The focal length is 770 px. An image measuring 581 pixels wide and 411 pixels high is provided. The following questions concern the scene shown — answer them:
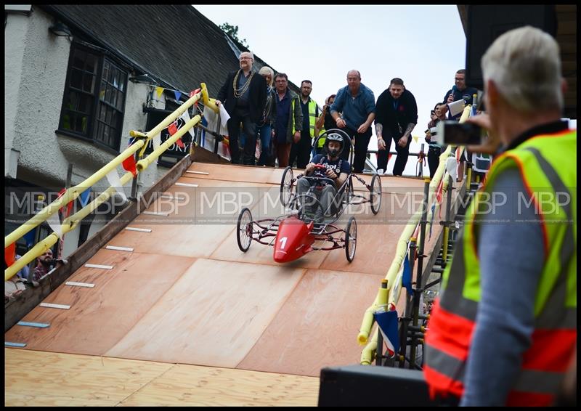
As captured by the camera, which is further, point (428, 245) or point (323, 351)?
point (428, 245)

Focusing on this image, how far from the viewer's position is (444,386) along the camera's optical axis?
221 centimetres

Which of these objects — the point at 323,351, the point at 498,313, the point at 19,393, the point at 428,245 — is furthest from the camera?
the point at 428,245

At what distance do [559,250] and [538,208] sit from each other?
0.42ft

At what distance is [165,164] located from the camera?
20.6 metres

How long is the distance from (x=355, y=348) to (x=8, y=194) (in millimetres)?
9909

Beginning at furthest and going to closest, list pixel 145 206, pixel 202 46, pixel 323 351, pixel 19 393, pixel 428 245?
pixel 202 46 → pixel 145 206 → pixel 428 245 → pixel 323 351 → pixel 19 393

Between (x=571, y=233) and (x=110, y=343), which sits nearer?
(x=571, y=233)

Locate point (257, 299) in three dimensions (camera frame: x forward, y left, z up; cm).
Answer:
(891, 38, -109)

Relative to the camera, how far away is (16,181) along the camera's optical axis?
15.5m

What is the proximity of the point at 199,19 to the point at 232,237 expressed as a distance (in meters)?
18.2

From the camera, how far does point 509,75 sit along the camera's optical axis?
7.07ft

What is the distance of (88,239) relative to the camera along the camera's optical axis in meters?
10.4

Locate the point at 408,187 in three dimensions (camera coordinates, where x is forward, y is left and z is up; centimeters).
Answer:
(1298, -199, 30)

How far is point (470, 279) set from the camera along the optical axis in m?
2.25

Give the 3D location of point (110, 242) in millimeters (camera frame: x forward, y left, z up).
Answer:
(10680, 2501, -518)

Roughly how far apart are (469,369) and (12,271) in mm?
7312

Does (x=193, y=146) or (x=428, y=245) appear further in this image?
(x=193, y=146)

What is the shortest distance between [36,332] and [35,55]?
8396 millimetres

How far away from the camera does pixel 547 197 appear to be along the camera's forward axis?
6.98 ft

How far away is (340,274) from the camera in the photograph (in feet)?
31.5

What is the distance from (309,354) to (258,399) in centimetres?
140

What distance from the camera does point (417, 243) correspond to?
9.65 m
